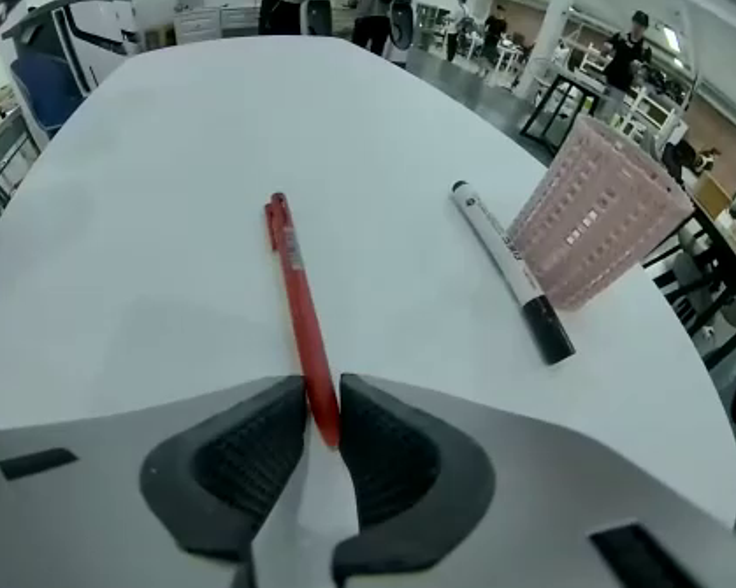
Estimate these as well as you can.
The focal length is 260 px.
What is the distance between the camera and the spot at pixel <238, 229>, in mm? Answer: 156
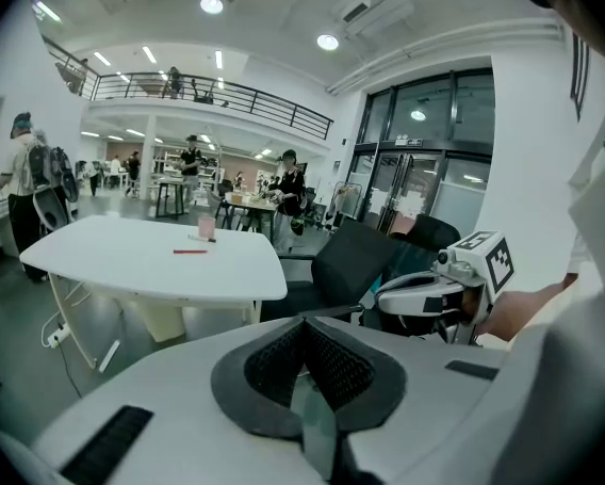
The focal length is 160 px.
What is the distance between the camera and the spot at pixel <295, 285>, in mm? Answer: 1142
